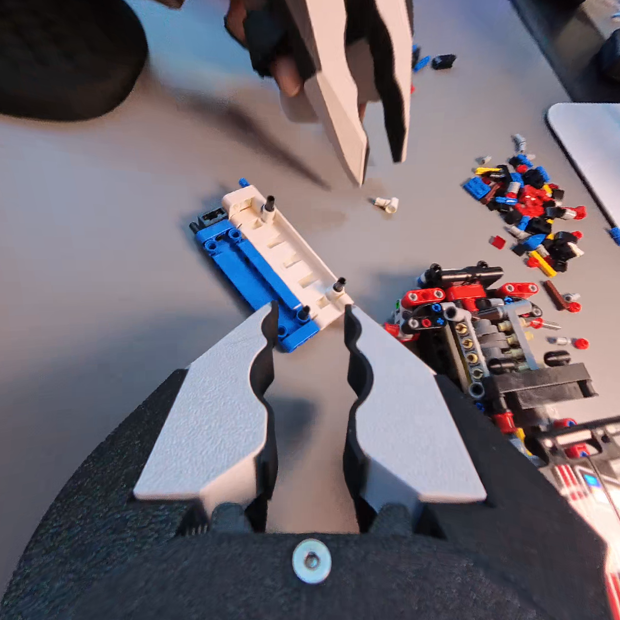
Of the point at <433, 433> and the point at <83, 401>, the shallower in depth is the point at <433, 433>.
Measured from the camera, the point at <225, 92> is 10.1 inches away.
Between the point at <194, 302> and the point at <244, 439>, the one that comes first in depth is the point at <244, 439>.
